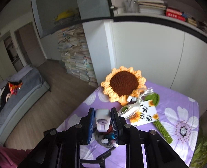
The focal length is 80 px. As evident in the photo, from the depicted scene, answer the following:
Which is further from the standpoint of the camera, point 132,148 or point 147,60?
point 147,60

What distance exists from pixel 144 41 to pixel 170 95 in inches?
14.91

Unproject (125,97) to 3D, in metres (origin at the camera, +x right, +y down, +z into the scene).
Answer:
(0.090, 0.053, 0.340)

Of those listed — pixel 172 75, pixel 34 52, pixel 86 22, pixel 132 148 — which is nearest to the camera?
pixel 132 148

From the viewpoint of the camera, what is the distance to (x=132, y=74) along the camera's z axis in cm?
37.3

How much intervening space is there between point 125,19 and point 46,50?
3.321 meters

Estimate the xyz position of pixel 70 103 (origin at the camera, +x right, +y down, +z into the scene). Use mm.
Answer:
(-455, 262, 1077)

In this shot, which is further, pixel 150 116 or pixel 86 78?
pixel 86 78

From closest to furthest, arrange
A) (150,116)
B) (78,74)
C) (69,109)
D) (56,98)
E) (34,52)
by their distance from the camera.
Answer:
(150,116)
(69,109)
(56,98)
(78,74)
(34,52)

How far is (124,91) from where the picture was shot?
0.340m

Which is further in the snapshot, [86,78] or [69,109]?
[86,78]

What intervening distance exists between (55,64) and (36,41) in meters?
1.791

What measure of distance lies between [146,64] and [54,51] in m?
2.635

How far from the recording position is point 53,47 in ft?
6.909

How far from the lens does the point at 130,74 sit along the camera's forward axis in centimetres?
36.6

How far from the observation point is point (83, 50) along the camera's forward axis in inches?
36.68

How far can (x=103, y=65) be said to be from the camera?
31.00 inches

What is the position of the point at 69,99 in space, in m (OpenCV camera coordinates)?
(-0.489, 0.223, 1.129)

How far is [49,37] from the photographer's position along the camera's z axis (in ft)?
6.150

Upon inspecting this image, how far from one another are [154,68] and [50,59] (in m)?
3.587

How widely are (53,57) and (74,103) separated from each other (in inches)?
92.04

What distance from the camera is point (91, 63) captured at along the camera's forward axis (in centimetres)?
103.6

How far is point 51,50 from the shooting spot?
2333 millimetres
